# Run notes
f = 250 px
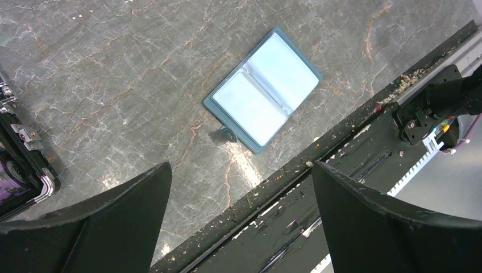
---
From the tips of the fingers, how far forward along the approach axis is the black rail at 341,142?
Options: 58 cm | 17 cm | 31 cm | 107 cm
17 cm
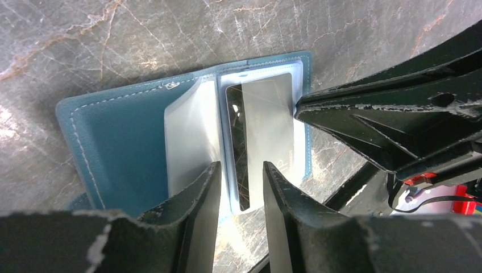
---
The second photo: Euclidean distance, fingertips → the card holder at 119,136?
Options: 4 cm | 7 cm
7 cm
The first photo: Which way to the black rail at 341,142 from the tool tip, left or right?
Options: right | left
right
